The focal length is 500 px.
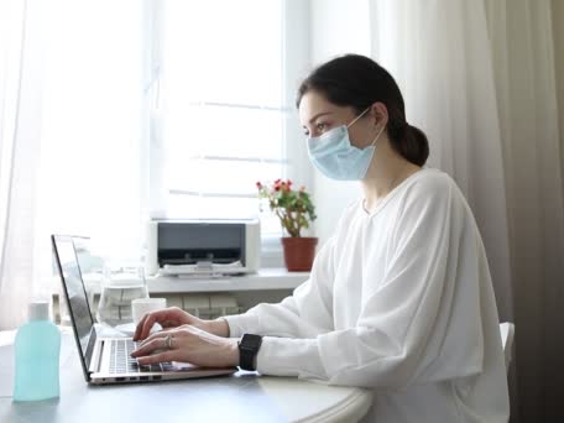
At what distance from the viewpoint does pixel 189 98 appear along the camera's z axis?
2191mm

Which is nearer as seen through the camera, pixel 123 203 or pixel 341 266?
pixel 341 266

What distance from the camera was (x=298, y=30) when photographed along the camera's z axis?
2.45m

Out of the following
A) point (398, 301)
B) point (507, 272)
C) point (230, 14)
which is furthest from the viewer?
point (230, 14)

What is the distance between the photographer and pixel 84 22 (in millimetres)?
2006

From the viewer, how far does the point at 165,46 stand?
7.08 feet

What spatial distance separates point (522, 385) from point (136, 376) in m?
1.68

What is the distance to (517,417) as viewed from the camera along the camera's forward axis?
75.1 inches

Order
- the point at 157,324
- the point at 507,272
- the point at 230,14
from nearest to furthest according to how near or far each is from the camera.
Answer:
the point at 157,324, the point at 507,272, the point at 230,14

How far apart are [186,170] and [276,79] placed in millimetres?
636

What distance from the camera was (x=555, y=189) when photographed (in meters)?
1.96

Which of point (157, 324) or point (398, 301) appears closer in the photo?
point (398, 301)

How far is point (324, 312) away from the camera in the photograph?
125cm

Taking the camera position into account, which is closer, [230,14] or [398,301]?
[398,301]

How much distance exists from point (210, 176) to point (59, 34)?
803 mm

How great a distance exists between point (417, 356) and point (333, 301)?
15.6 inches

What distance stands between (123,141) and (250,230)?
2.15 feet

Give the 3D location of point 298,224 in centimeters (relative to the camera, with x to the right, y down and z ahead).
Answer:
(7, 5, 206)

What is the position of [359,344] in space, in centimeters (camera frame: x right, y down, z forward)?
(13, 22, 85)

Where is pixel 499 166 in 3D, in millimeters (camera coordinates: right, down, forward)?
(807, -168, 1885)

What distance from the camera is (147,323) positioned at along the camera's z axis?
1098 millimetres

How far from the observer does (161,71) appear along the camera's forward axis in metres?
2.13

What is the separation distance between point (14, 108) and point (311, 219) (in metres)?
1.17
